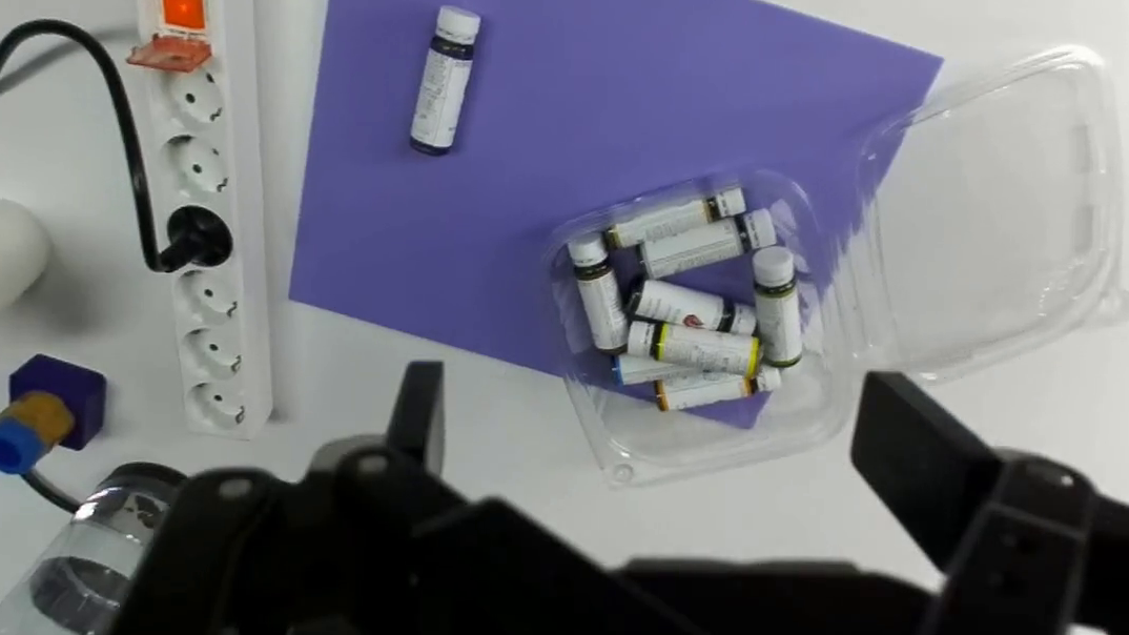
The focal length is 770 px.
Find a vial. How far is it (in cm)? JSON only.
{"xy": [457, 22], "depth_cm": 40.7}
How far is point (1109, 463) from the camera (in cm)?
52.2
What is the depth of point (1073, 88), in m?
0.414
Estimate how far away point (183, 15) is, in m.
0.404
